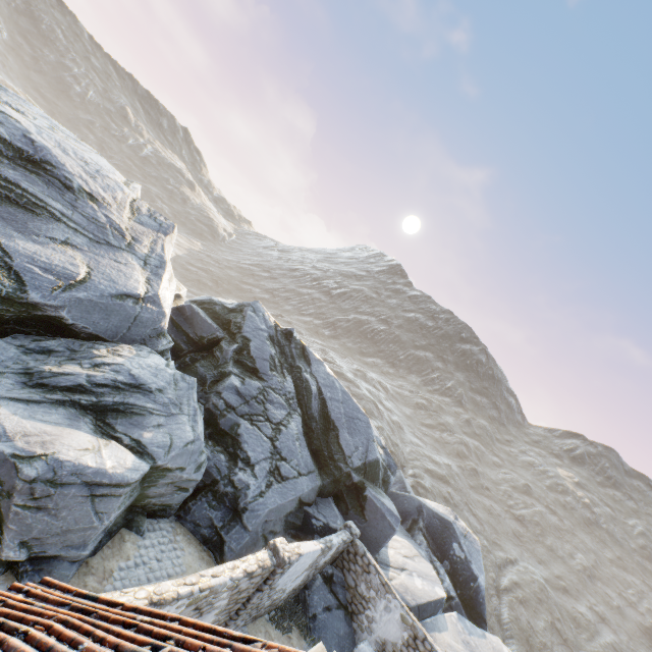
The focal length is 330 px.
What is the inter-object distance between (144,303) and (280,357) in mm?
7923

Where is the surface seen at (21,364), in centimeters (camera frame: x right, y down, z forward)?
(-862, 108, 924)

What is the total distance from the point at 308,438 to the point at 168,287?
32.9 ft

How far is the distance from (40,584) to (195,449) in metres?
6.29

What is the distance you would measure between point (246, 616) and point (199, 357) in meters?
11.3

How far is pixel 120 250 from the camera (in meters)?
13.5

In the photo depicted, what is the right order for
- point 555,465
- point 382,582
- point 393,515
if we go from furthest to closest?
point 555,465
point 393,515
point 382,582

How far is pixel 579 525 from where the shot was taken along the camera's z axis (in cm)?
5897

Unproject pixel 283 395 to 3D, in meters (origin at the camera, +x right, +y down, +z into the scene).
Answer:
(-2.14, 3.54, 16.53)

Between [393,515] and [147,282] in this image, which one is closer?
[147,282]

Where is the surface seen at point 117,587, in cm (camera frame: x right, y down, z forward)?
(-533, 668, 834)

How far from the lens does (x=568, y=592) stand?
40.4 metres

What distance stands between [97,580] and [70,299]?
307 inches

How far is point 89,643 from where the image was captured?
9.81 feet

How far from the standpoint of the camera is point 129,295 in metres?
12.2

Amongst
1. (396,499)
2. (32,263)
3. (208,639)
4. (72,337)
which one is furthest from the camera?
(396,499)

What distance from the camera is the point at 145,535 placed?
33.1ft

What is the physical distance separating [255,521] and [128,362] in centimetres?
724

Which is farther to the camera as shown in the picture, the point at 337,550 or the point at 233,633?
the point at 337,550

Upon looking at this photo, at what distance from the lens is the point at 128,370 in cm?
1089

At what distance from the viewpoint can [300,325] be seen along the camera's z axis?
77.1 metres

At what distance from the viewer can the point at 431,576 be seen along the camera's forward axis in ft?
54.9

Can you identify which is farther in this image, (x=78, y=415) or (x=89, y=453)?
(x=78, y=415)
